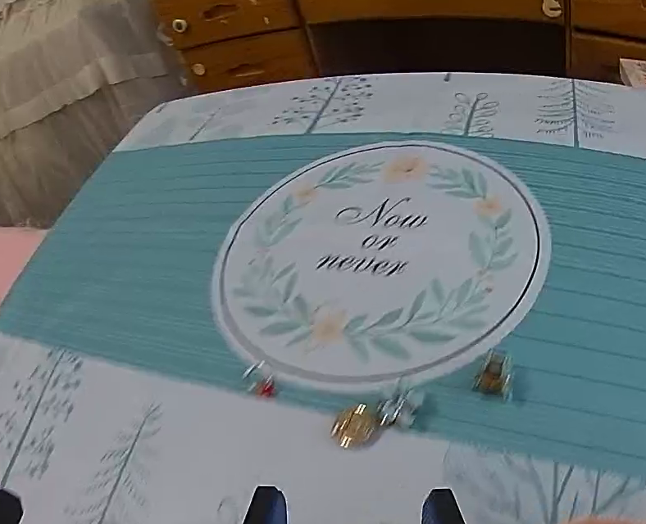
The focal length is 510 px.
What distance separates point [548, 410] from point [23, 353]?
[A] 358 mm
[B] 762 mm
A
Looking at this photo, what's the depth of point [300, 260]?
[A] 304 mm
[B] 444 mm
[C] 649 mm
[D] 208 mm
A
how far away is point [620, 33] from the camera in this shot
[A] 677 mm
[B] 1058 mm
A
